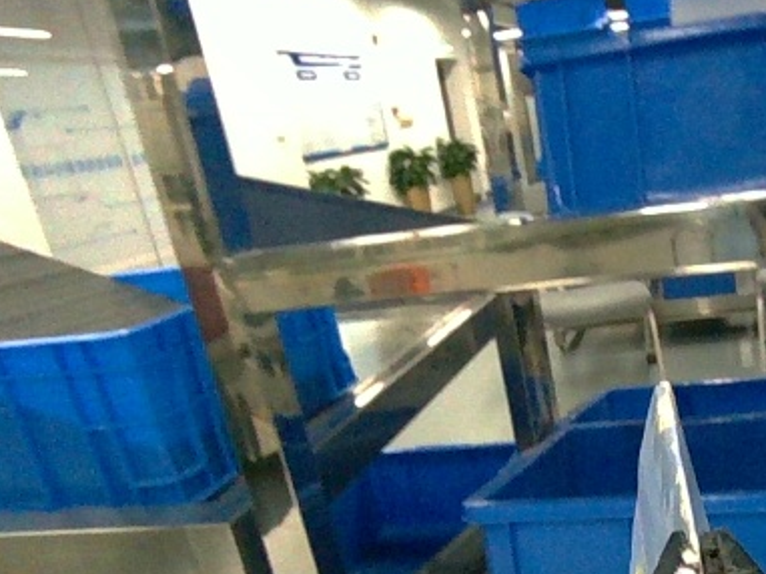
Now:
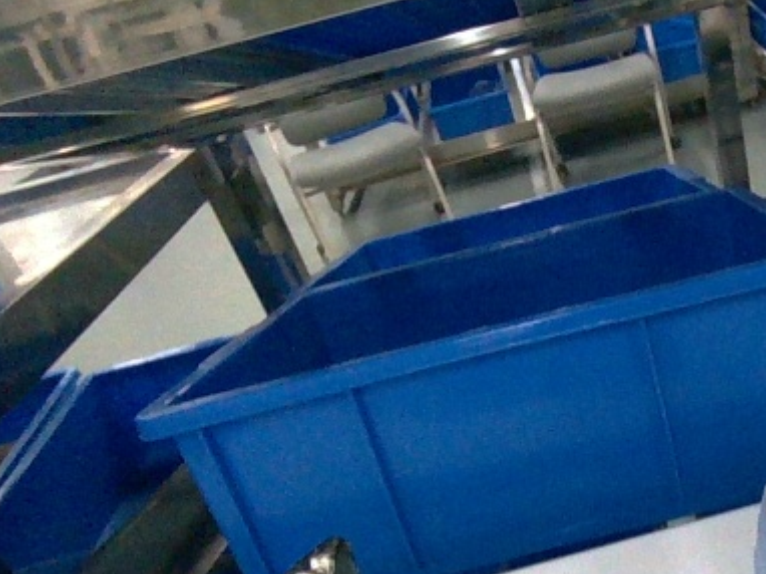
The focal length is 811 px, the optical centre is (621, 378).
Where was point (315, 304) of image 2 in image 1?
[579, 438]
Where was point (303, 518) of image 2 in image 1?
out of view
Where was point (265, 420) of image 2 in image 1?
[556, 528]
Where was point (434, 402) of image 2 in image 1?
hidden
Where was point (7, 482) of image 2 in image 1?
hidden
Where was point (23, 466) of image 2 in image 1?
hidden
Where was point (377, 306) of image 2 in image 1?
[626, 449]
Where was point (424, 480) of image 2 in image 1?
out of view
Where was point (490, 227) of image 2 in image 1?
[721, 396]
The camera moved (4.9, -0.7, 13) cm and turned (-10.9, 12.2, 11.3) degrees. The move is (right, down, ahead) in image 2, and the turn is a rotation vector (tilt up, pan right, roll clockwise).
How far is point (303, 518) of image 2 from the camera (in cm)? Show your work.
Same point in image 1: out of view, so can't triangulate
Depth ≈ 54.7 cm
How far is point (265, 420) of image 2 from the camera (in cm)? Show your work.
Same point in image 1: (556, 528)
Lens distortion: small
With the camera's turn undone = (556, 528) rotated by (10.9, -12.2, -11.3) degrees = (397, 402)
Disparity in x = 397 - 265 = 132 px
Pixels from centre = 397 - 621 = -224 px
Depth = (focal length · move right - pixels from centre · move ahead) / disparity = (811 · 4.9 - (-224) · 13) / 132 = (3973.9 - (-2912)) / 132 = 6885.9 / 132 = 52.2 cm
